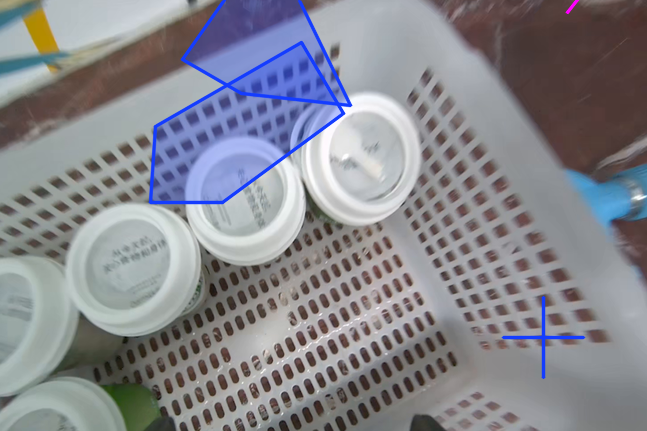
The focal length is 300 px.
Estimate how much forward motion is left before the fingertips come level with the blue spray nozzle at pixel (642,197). about 15.3 centimetres
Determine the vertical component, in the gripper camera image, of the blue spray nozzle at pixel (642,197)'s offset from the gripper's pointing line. 2.7 centimetres up
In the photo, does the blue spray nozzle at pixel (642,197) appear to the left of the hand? no
